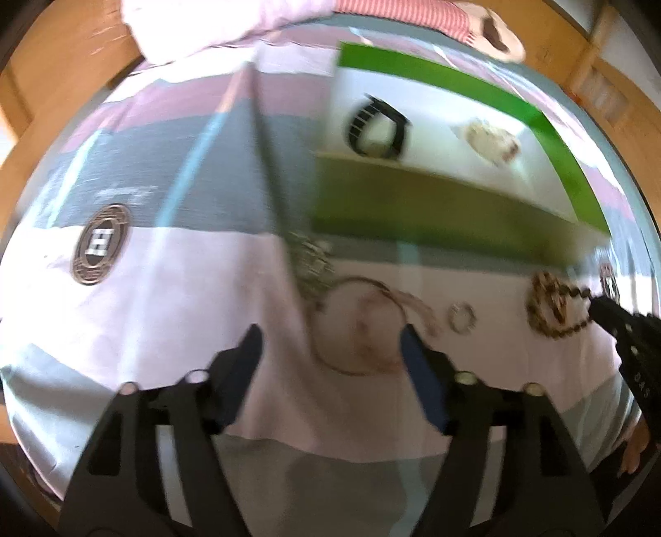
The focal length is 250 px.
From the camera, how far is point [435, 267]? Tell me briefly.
Point [435, 267] has a depth from the camera of 173 mm.
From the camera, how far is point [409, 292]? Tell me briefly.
Point [409, 292] has a depth from the camera of 164 mm.
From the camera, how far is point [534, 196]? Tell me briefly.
Point [534, 196] has a depth from the camera of 223 mm.
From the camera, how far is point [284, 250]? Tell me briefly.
Point [284, 250] has a depth from the camera of 161 mm.
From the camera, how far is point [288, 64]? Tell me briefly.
Point [288, 64] has a depth from the camera of 292 mm.
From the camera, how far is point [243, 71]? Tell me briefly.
Point [243, 71] has a depth from the camera of 253 mm.
